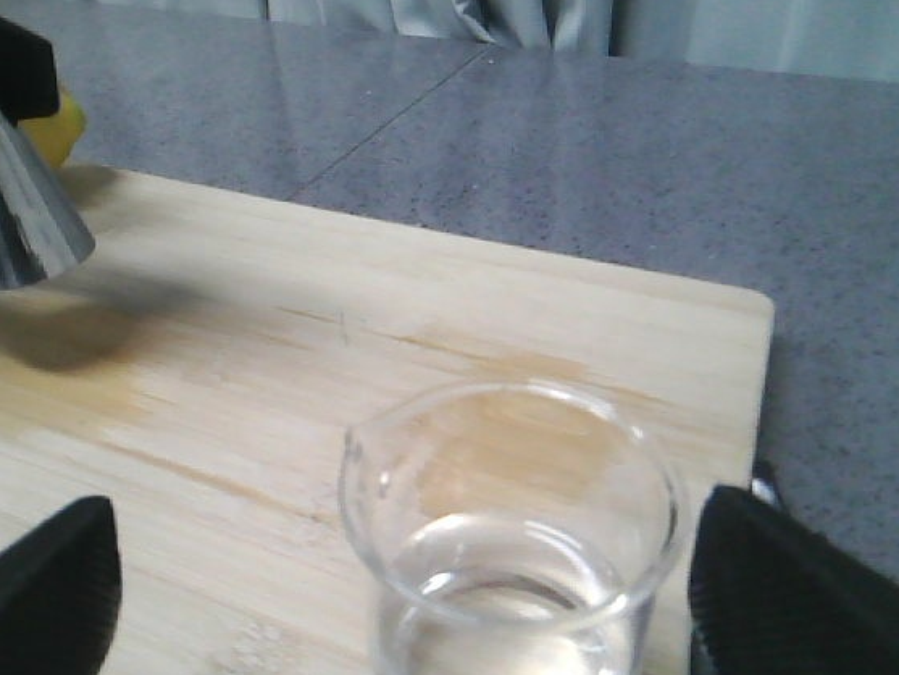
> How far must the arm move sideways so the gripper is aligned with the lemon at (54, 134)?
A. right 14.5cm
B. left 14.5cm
B
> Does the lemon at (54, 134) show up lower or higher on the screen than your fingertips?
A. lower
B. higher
B
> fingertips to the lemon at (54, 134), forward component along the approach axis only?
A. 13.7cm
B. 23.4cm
B
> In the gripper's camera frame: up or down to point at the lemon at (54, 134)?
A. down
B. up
B
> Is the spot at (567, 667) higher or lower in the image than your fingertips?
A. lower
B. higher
A
